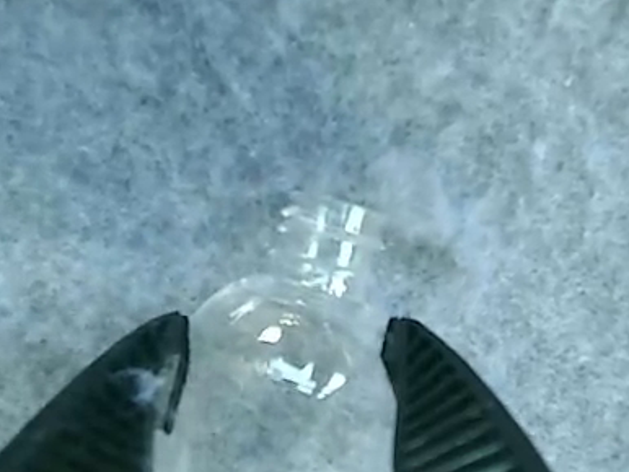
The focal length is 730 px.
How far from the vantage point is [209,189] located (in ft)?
0.431

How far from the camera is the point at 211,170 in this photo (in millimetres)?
130

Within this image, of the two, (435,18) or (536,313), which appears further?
(536,313)

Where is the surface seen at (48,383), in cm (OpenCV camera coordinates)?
(-5.1, 2.8, 14.3)

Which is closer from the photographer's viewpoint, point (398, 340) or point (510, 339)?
point (398, 340)

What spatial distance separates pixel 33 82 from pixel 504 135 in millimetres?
82

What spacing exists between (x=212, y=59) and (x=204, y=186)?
0.023 metres

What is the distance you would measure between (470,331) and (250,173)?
0.178 feet

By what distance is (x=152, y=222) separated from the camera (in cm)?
13.3

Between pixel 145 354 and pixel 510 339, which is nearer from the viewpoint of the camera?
pixel 145 354

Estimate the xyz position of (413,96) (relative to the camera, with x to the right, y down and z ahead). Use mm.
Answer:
(17, -25, 128)

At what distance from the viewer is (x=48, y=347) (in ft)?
0.461

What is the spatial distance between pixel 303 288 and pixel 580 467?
7.4cm

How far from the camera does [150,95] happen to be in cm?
12.4

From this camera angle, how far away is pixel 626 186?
139 millimetres

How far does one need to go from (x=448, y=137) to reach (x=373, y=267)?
28 mm

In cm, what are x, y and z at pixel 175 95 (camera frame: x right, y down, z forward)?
(-2.4, -2.4, 12.5)

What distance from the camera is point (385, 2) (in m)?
0.122

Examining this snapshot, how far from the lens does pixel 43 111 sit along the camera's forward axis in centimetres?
12.4

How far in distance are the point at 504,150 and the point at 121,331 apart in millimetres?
79

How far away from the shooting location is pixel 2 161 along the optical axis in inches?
4.98
